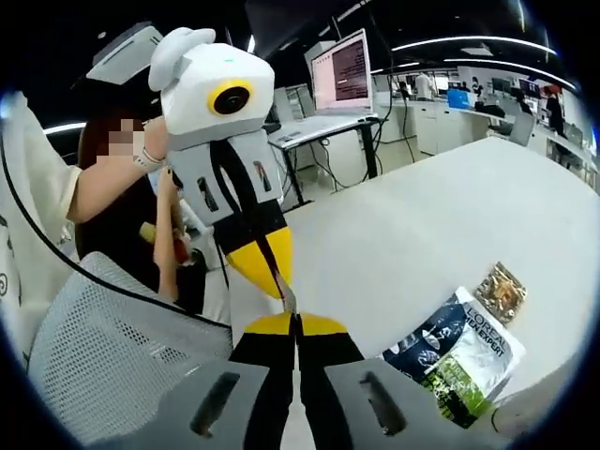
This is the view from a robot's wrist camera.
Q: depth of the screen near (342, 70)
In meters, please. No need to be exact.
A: I'd estimate 0.42m.
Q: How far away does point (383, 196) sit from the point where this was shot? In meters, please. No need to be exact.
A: Depth: 0.34m.
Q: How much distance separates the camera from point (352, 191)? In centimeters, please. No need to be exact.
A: I'd estimate 39cm.
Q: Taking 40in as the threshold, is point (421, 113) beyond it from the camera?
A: yep
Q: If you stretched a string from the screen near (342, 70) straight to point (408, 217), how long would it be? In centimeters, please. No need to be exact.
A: About 45cm apart.
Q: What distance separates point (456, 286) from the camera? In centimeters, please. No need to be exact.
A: It's about 15cm away.
